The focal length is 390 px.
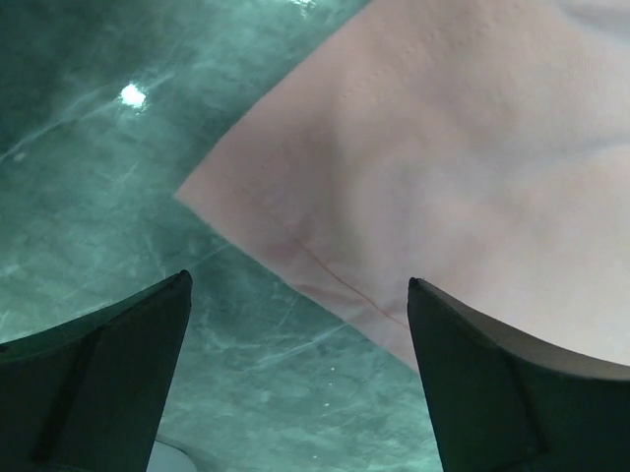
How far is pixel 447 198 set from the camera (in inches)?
6.37

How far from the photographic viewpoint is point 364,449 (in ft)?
0.762

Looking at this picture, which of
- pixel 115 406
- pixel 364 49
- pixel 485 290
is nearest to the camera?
pixel 115 406

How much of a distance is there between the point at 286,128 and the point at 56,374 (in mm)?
103

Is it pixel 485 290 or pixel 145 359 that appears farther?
pixel 485 290

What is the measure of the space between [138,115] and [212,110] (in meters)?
0.025

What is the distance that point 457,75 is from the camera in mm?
140

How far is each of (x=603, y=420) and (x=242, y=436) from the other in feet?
0.650

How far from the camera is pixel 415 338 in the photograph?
0.139 m

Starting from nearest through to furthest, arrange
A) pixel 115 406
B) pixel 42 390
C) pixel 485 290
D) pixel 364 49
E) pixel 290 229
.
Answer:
pixel 42 390
pixel 115 406
pixel 364 49
pixel 290 229
pixel 485 290

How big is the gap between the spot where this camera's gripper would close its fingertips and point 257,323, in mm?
42

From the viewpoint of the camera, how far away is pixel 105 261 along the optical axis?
155 mm

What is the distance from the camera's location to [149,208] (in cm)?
14.8

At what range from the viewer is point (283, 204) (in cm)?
15.4

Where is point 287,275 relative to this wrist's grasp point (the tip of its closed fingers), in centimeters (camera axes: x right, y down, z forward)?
(-0.5, -0.1, 2.0)

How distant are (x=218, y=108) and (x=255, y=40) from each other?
0.084 ft

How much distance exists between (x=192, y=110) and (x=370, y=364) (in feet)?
0.483

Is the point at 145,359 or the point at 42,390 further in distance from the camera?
the point at 145,359

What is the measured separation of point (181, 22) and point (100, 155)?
5.4 cm

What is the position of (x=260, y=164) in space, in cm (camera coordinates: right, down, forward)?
(-2.0, -2.8, 14.5)

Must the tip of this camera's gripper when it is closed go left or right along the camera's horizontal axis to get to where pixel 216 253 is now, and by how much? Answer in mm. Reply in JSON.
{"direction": "left", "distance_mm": 34}

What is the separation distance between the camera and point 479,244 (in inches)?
6.87

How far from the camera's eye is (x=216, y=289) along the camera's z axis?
0.168 meters

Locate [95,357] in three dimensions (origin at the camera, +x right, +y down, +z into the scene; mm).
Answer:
(-49, 27, 86)

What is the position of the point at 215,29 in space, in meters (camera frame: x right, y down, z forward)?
(-0.032, -0.068, 0.123)

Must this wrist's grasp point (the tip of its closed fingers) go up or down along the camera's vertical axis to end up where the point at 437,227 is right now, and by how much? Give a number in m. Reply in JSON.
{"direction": "up", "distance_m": 0.022}

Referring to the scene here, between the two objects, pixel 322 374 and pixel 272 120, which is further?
pixel 322 374
